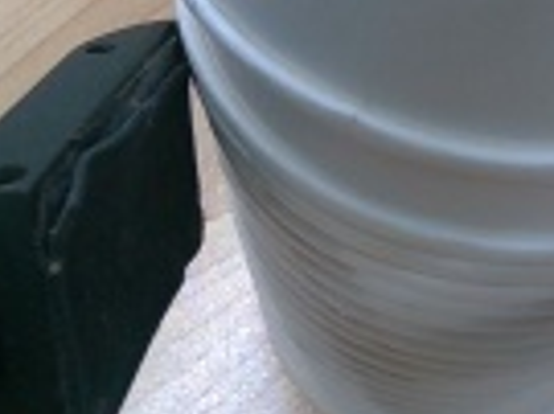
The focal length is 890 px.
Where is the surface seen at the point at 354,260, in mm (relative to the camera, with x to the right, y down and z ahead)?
(8, 5, 90)

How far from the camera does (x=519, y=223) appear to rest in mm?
76

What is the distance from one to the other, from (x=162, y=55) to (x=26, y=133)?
0.019 meters

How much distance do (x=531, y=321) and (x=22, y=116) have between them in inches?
2.15

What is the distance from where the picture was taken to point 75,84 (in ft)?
0.303

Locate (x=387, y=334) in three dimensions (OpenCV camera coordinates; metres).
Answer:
(0.013, 0.014, 0.103)

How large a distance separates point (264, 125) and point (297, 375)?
0.094 m

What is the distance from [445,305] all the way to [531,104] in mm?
33

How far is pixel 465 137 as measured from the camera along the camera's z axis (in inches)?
2.68

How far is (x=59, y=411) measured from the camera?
83 mm

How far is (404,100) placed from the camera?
2.65 inches

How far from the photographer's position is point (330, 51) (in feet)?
0.221

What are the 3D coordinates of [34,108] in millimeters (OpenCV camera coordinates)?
(-22, -10, 89)

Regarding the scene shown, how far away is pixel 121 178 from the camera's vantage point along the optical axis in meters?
0.088

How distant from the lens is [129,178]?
0.090 metres

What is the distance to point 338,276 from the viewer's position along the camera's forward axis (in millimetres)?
96
